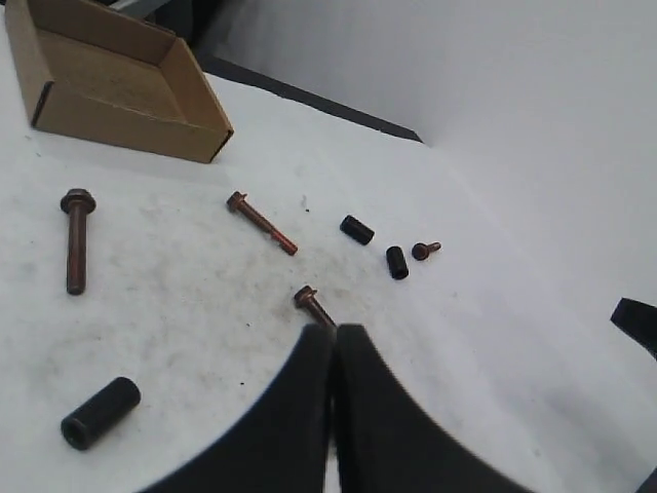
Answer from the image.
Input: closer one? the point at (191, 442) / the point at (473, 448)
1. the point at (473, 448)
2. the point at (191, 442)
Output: 2.
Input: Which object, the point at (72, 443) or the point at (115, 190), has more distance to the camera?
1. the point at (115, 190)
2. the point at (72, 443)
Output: 1.
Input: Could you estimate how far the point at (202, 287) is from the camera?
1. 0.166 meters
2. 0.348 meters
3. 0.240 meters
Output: 2.
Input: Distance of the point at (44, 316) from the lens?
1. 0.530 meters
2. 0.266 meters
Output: 2.
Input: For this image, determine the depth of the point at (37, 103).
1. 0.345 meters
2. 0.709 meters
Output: 1.
